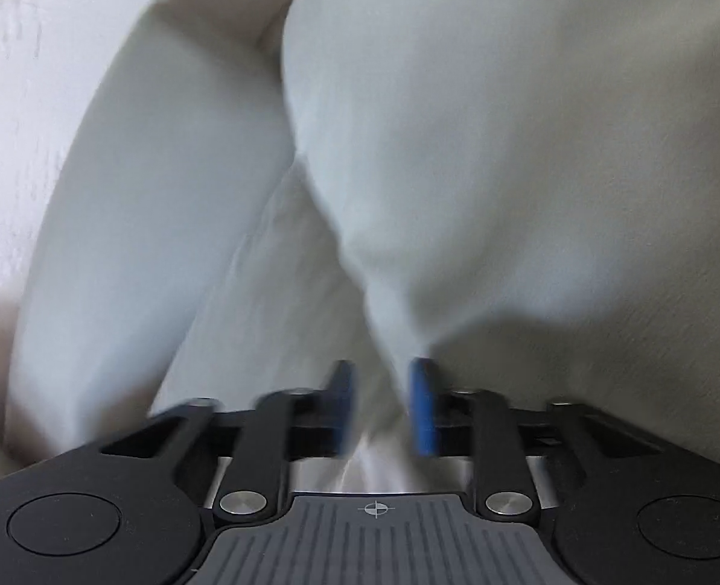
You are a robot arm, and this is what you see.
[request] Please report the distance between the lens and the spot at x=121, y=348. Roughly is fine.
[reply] 21 in.
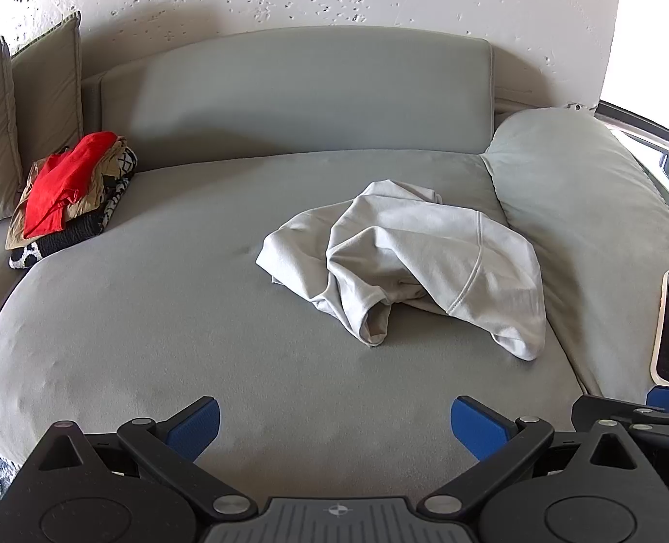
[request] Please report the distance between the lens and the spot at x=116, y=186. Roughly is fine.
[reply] 23 in.
